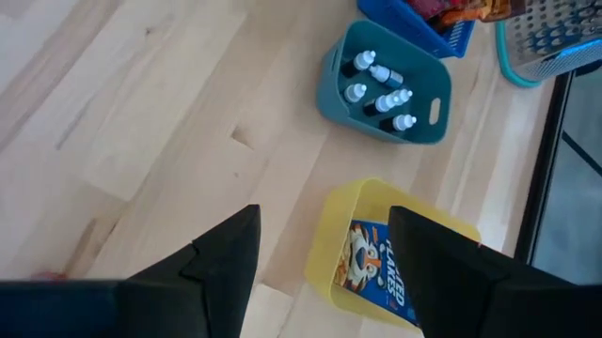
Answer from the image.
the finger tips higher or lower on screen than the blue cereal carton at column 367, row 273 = higher
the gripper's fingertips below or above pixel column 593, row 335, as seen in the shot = above
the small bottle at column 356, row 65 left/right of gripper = right
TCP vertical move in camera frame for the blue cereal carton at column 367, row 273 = down
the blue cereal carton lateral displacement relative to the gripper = 0.054 m to the right
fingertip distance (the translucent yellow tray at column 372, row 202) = 0.269 m
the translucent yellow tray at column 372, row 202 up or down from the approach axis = down
